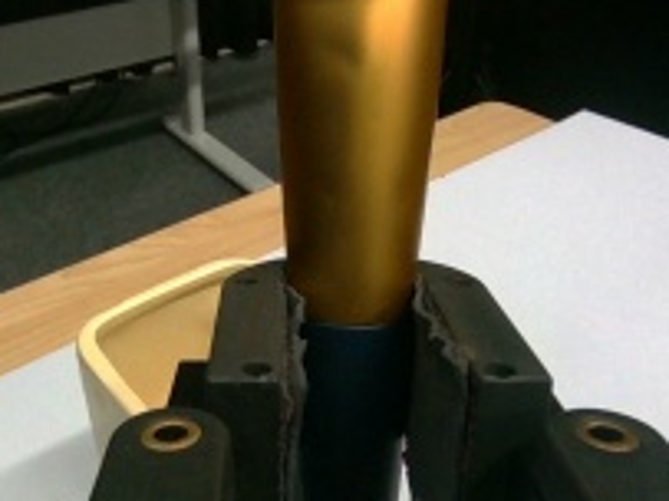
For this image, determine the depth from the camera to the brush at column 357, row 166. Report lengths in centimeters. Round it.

Roughly 8 centimeters.

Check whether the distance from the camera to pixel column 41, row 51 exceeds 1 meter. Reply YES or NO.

YES

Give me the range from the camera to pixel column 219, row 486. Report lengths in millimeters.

60 millimeters, roughly.

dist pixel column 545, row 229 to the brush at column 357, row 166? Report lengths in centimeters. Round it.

~46 centimeters

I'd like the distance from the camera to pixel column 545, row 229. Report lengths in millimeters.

Close to 517 millimeters.

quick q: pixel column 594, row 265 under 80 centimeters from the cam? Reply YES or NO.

YES

